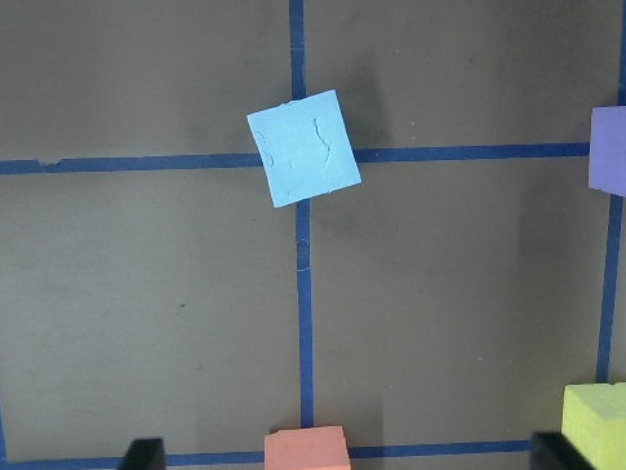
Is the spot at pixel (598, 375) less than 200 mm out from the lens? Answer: No.
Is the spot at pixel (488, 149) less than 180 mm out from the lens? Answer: No.
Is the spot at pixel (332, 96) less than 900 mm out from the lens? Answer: Yes.
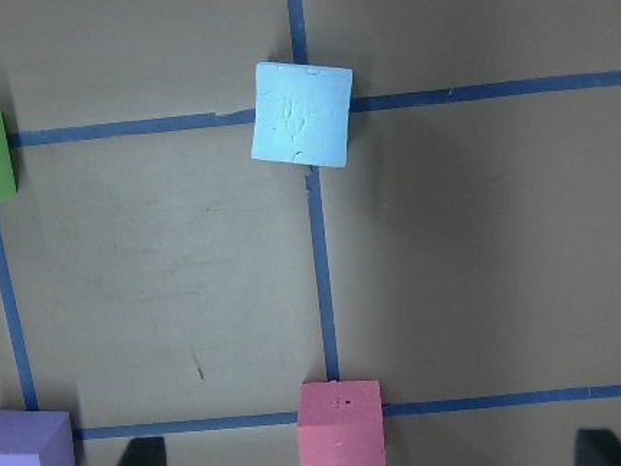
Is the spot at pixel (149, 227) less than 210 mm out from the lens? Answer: No.
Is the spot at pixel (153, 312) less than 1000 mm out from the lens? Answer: Yes.
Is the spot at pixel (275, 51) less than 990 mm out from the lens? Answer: Yes.
